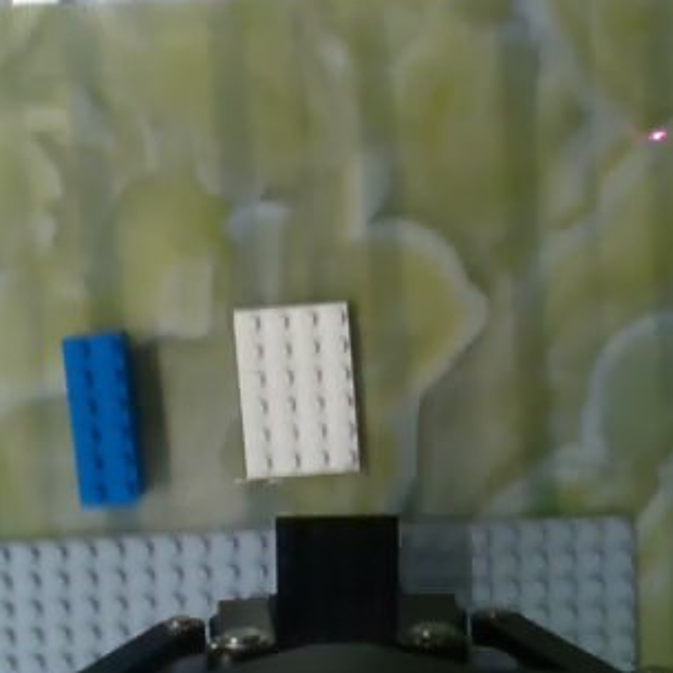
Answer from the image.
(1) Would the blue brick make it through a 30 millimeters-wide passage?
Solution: Yes
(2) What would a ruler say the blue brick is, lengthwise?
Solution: Somewhere around 46 millimeters.
